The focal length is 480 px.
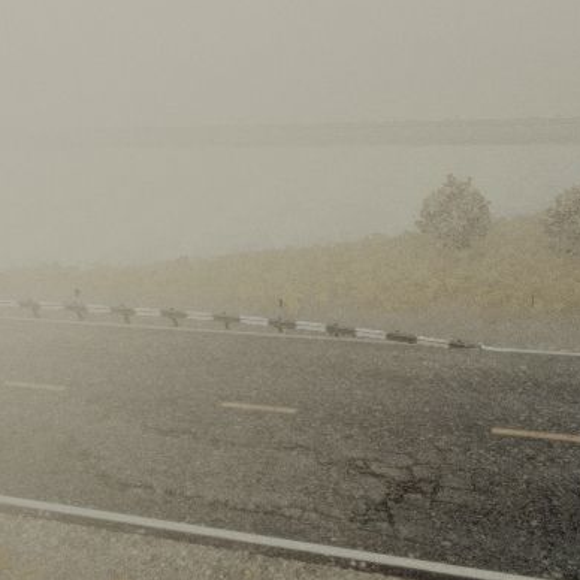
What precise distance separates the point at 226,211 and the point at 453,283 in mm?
17134

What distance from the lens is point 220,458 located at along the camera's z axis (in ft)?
39.8

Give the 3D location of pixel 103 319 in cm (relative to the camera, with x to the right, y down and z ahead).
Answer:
(-701, 116, 1970)

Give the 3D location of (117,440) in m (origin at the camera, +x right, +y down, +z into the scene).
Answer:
(-4.45, 3.99, 13.30)

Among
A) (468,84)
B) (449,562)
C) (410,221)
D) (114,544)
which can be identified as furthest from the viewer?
(468,84)

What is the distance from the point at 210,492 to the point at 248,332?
662 centimetres

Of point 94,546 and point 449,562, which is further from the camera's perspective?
point 94,546

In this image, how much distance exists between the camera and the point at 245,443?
12.4 metres

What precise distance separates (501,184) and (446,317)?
1651 cm

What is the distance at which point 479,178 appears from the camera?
99.6 feet

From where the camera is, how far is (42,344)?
59.7 ft

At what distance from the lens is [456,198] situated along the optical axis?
2037cm

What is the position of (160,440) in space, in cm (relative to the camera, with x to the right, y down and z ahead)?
(-328, 395, 1302)

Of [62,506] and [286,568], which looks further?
[62,506]

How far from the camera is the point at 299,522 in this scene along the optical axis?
10222 millimetres

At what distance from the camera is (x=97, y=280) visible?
22392 mm

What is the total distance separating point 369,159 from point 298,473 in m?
30.8

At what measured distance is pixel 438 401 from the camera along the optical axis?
41.0 feet

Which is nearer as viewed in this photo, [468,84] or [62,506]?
[62,506]

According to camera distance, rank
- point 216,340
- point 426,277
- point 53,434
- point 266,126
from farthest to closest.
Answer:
point 266,126 → point 426,277 → point 216,340 → point 53,434

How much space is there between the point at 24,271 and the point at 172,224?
7.98 m

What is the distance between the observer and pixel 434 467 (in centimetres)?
1070

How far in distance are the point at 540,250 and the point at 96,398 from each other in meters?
17.8
